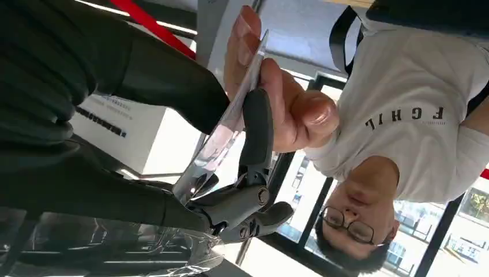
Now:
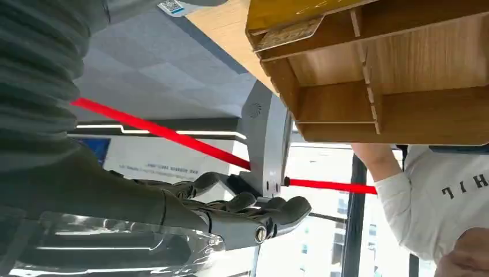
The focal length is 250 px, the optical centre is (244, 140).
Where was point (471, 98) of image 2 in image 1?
out of view
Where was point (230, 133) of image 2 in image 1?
[190, 30]
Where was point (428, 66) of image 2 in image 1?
out of view
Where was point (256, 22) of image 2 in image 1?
out of view
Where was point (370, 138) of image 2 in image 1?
out of view
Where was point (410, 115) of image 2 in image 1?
out of view
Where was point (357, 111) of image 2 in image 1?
out of view
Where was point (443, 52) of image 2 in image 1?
out of view
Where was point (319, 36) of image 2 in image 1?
out of view
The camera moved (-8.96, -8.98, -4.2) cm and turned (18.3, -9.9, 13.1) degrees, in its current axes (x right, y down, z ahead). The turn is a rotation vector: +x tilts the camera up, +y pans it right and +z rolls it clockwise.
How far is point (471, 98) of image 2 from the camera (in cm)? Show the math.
In image 1: out of view, so can't triangulate
Depth by eye ≈ 25.8 cm
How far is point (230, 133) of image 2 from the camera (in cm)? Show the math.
In image 1: (190, 30)
Lens distortion: small
Without the rotation = (190, 30) rotated by (-18.3, 9.9, -13.1) degrees = (224, 126)
Shift in y = 126 - 133 = -7 px, too small to triangulate
Depth by eye ≈ 341.8 cm
